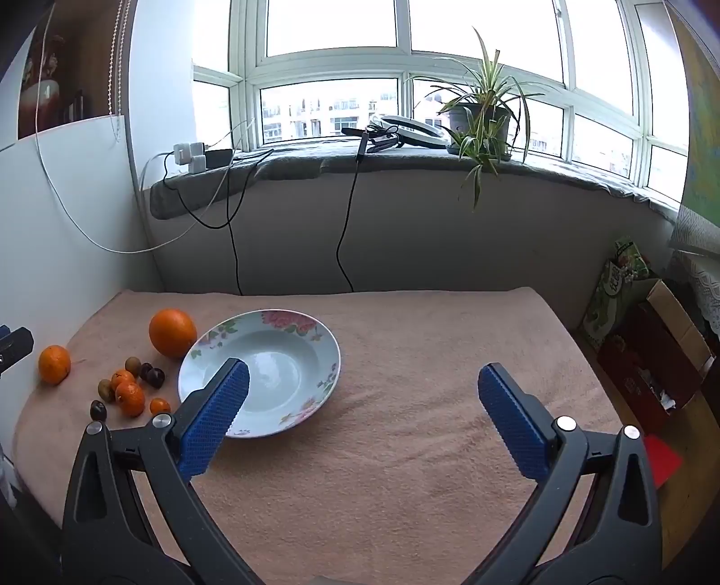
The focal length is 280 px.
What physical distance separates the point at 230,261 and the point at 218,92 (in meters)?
0.87

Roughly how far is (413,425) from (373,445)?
43 millimetres

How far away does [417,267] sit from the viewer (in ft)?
1.79

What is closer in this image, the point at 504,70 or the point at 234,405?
the point at 234,405

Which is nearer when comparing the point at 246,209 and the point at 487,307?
the point at 487,307

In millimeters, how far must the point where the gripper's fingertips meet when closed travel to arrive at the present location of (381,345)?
200

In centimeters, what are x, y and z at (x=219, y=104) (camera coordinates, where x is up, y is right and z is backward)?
(76.0, -60.0, -87.3)

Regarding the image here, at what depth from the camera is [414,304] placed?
393 mm

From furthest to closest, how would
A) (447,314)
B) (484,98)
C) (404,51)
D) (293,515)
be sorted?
(404,51), (484,98), (447,314), (293,515)

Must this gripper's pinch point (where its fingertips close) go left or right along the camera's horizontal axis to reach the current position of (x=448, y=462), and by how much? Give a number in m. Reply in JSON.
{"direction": "right", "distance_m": 0.071}

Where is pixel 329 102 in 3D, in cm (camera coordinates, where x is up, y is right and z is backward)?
(83.2, -14.9, -107.0)

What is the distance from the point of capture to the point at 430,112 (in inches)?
41.43

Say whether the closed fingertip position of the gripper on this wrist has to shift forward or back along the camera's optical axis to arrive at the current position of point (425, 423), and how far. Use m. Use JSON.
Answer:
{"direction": "forward", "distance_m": 0.100}

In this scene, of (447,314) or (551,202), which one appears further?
(551,202)

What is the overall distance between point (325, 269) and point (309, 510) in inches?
17.41

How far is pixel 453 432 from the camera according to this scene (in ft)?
0.71

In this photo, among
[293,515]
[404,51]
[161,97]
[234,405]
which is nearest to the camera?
[234,405]

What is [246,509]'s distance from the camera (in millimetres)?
151

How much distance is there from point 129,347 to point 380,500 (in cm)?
40.6

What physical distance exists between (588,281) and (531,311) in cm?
42.2

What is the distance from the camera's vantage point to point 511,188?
1.519 ft

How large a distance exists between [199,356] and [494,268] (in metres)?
0.56

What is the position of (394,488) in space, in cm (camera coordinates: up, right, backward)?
(-16.1, 2.6, -17.2)

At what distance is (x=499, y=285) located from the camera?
0.57 metres

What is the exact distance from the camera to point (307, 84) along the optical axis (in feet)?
3.31

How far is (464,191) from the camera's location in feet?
1.55

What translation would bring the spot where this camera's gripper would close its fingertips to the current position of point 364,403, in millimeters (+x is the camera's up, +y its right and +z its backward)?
(-81, 2, -124)
